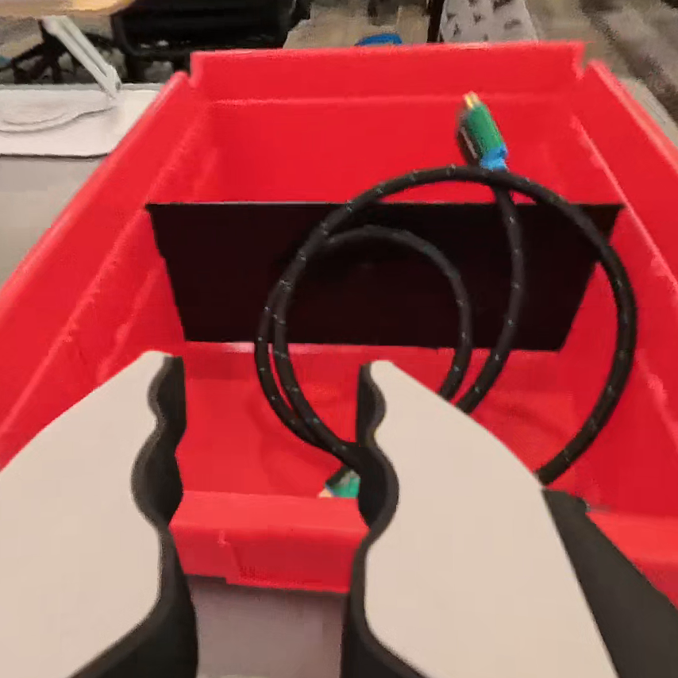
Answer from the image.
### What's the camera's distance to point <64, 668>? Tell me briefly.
Looks like 6.0 cm.

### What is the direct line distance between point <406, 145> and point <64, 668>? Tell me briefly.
It comes to 37.6 cm.

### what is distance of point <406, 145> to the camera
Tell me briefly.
Looks like 40.1 cm.

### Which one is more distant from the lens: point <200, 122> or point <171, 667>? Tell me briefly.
Point <200, 122> is further away.

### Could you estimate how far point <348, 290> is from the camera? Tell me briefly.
Roughly 30.2 cm.

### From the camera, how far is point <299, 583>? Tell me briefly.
Close to 18.6 cm.

